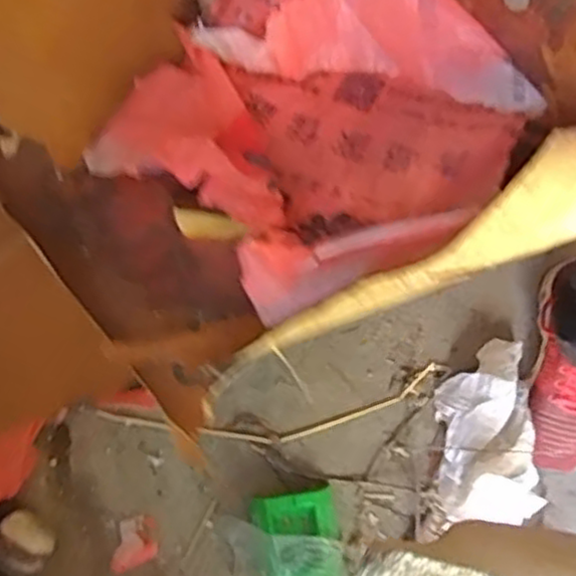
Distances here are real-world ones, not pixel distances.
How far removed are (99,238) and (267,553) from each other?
1.632 ft

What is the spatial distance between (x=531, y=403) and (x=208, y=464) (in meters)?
0.369

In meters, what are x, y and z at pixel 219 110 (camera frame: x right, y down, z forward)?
(-0.036, -0.092, 0.391)

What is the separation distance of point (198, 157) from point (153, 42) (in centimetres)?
11.1

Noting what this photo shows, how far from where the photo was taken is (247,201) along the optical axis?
346 millimetres

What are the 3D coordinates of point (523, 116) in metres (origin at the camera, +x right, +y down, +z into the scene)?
(0.117, -0.085, 0.378)

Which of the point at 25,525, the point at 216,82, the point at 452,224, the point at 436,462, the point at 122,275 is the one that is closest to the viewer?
the point at 452,224

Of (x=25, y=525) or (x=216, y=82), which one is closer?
(x=216, y=82)

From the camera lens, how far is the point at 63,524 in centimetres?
80.6

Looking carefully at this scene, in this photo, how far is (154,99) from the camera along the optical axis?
1.290ft

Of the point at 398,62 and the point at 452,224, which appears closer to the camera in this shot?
the point at 452,224

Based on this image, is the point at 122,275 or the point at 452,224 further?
the point at 122,275

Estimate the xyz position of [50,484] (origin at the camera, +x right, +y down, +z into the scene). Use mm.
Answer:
(-265, 219, 812)

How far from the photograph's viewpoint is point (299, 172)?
1.270 ft

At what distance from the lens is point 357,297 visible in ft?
1.017

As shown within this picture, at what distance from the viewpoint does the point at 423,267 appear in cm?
29.7

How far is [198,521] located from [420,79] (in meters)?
0.575

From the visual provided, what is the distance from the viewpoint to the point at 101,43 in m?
0.403

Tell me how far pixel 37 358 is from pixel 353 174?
0.646 feet

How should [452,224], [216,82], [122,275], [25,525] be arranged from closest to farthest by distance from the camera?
[452,224] < [122,275] < [216,82] < [25,525]

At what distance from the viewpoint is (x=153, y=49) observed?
0.426 metres

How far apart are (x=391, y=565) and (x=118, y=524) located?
1.788 feet

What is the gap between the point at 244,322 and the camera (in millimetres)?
353
